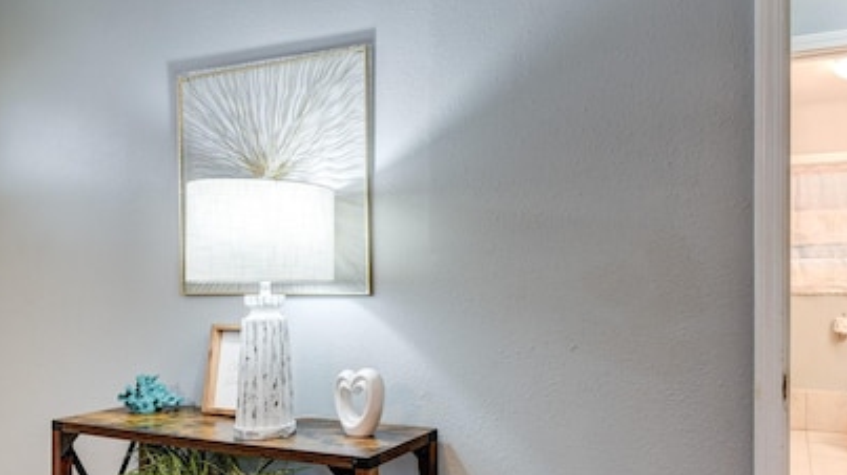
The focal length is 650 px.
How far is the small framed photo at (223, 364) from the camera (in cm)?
189.8
